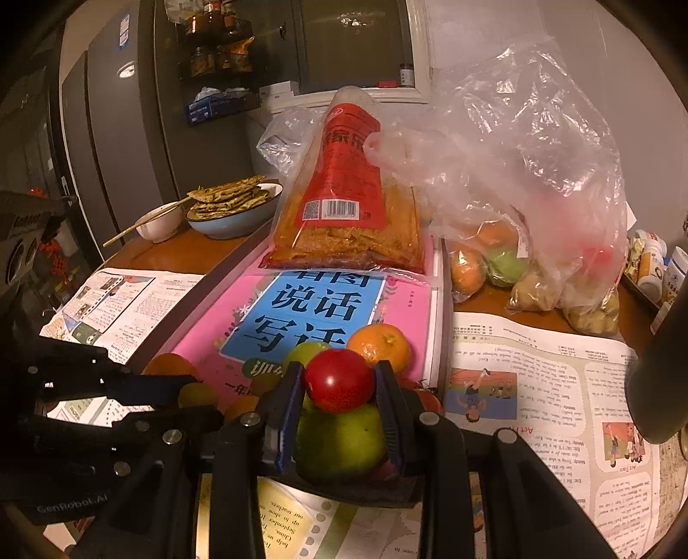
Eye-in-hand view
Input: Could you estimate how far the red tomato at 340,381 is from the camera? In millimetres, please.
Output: 106mm from the camera.
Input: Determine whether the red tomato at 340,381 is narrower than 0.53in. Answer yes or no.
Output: no
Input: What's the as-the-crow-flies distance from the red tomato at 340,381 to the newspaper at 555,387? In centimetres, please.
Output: roughly 18.5cm
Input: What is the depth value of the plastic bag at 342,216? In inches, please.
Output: Around 9.9in.
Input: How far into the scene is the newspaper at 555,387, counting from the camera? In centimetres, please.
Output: 15.4cm from the camera.
